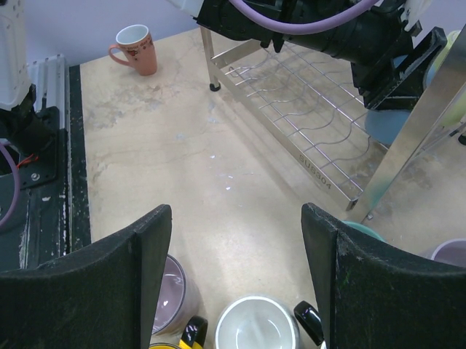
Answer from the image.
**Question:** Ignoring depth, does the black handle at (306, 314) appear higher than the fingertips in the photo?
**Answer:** No.

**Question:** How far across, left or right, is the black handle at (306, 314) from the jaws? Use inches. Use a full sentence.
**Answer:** In the left-right direction, the black handle at (306, 314) is displaced from the claw by 2.6 in right.

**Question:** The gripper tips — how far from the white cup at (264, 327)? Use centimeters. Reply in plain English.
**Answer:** Straight-line range from the fingertips to the white cup at (264, 327): 26.1 cm.

